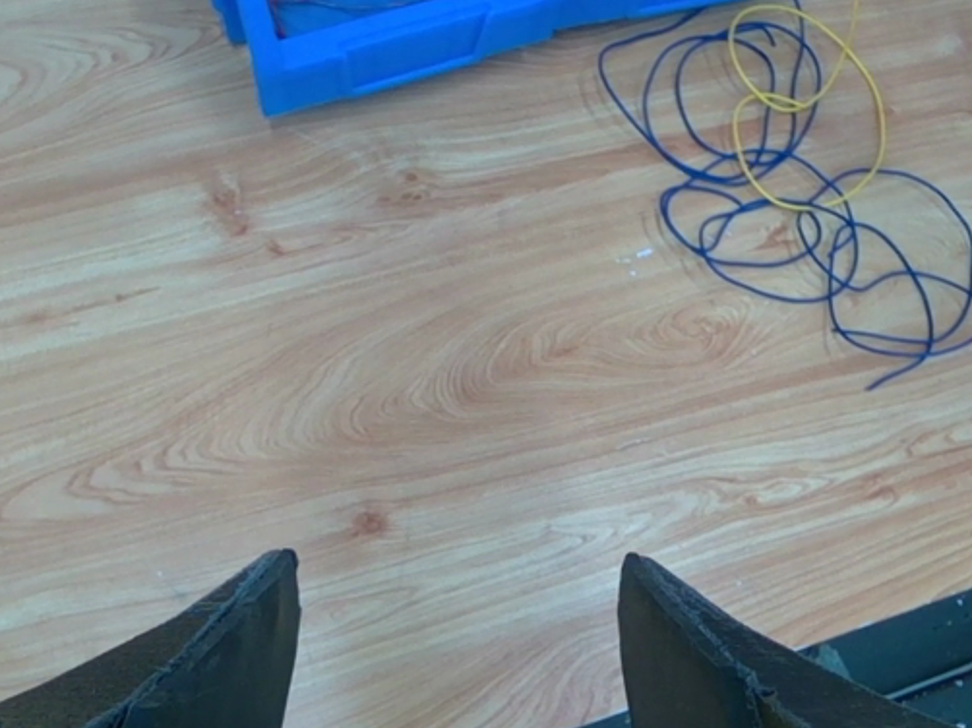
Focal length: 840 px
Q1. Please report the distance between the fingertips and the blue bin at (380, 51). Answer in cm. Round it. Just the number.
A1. 32

